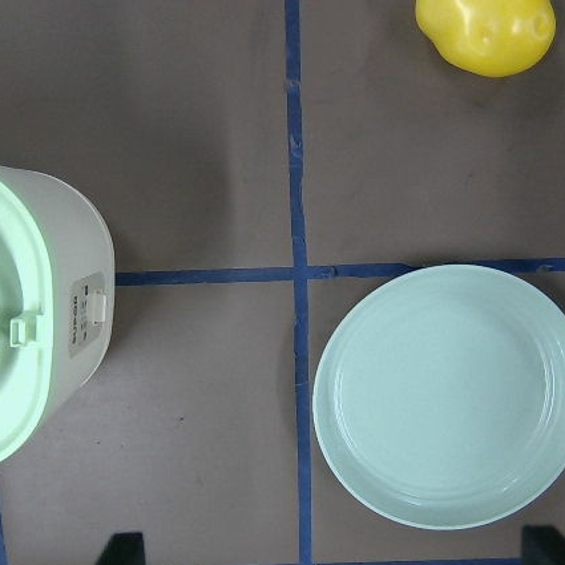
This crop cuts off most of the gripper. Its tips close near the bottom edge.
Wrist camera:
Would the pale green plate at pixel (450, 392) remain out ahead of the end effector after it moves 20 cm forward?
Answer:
Yes.
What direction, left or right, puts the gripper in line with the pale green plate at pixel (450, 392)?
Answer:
Right.
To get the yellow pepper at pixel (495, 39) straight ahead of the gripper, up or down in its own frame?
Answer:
Up.
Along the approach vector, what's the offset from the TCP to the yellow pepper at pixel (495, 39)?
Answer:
Around 24.2 cm.
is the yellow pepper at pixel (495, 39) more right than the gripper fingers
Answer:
Yes.
